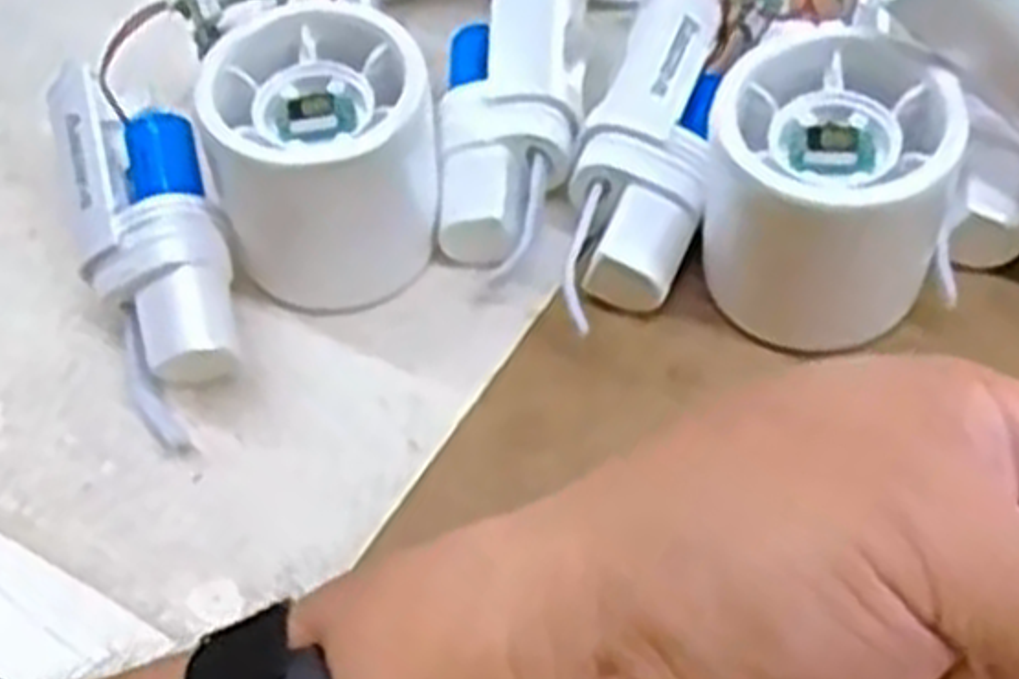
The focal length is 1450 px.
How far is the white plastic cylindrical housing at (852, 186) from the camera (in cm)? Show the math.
Opposite edges: (837, 20), (834, 352)
Physical size ≈ 8.2 cm
Apparent size = √((837 − 834)² + (352 − 20)²) = 332 px
Distance = focal length × physical size ÷ apparent size = 1450 × 8.2 ÷ 332 = 35.8 cm
